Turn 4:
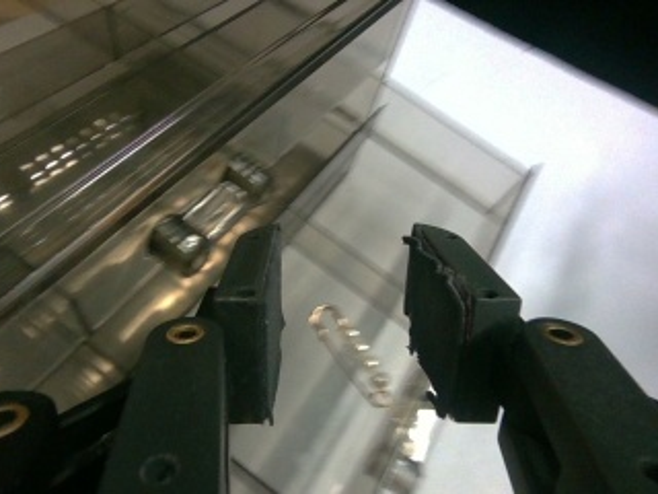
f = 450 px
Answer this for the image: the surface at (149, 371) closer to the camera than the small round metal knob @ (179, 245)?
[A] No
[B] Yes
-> [B] Yes
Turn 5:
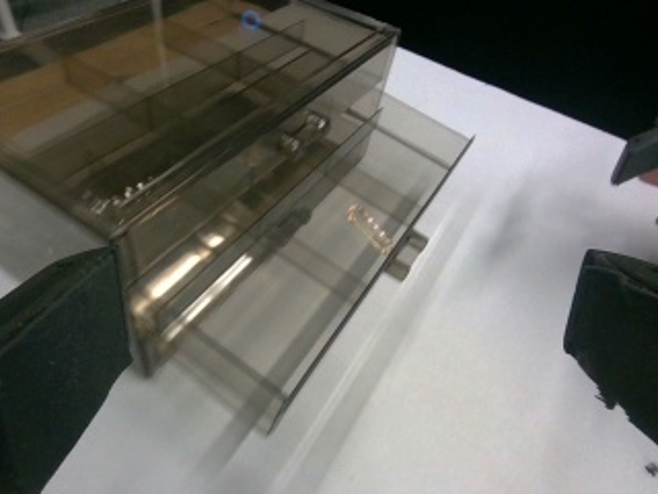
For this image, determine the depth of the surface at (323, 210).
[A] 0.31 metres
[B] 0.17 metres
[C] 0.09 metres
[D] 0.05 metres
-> [A] 0.31 metres
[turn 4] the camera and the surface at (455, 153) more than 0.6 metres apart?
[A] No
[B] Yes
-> [A] No
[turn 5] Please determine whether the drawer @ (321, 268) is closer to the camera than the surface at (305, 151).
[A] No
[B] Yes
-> [A] No
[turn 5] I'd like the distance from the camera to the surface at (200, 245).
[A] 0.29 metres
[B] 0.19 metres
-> [B] 0.19 metres
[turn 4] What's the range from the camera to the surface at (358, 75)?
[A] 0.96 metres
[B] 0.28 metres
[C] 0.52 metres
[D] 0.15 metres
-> [D] 0.15 metres
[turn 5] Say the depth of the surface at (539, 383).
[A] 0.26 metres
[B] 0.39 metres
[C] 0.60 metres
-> [A] 0.26 metres
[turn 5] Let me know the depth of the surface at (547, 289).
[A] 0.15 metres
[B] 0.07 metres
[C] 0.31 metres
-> [C] 0.31 metres
